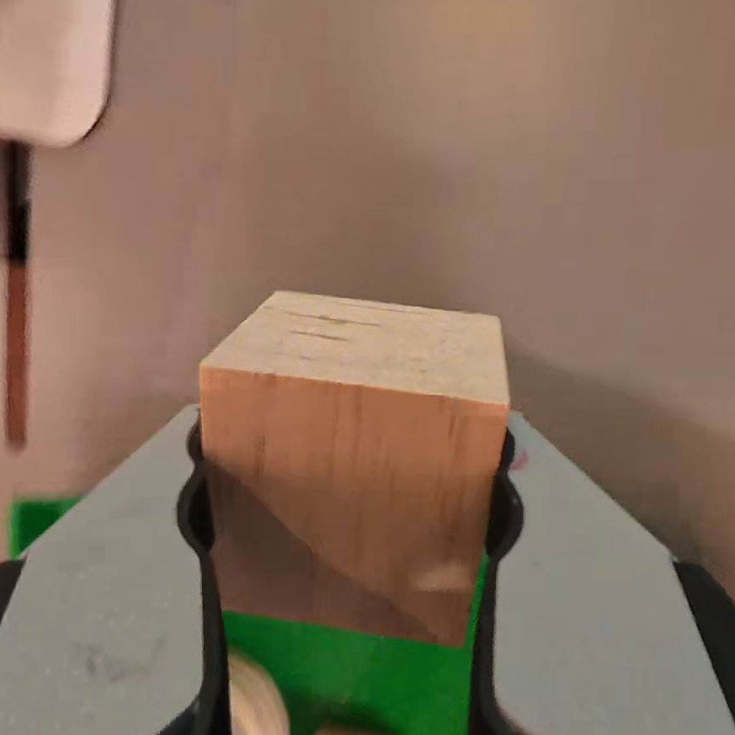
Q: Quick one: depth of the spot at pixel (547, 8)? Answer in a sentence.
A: The spot at pixel (547, 8) lies at roughly 29.4 centimeters from the camera.
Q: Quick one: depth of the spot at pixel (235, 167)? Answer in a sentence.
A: The spot at pixel (235, 167) lies at roughly 35.6 centimeters from the camera.
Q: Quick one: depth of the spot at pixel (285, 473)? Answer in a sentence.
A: The spot at pixel (285, 473) lies at roughly 11.5 centimeters from the camera.
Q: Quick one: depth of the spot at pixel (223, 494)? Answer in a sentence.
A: The spot at pixel (223, 494) lies at roughly 11.7 centimeters from the camera.
